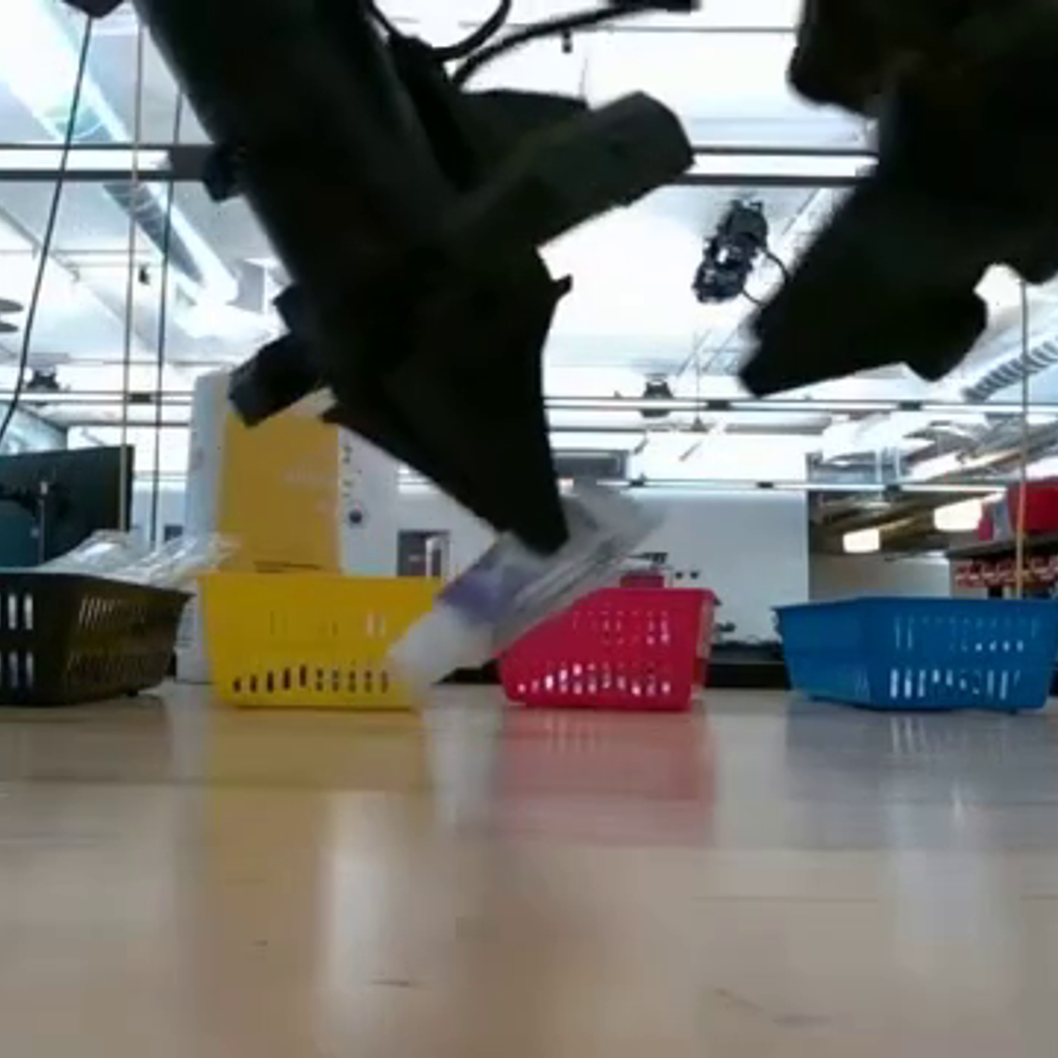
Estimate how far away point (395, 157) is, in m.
0.251
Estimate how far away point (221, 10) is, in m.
0.244
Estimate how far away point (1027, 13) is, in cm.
26.3
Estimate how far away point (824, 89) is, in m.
0.322
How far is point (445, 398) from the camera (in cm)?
25.4
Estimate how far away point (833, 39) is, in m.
0.300
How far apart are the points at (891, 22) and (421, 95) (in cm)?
14.1
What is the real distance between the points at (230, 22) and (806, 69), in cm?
19.0
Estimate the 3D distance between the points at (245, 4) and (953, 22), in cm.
19.7
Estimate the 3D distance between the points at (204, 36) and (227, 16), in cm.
0.9
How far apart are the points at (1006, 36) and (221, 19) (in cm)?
21.1
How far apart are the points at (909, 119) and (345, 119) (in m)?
0.148
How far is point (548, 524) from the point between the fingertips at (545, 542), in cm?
0.9
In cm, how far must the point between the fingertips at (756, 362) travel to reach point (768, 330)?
2.0
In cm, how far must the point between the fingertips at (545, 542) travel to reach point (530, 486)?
2.2
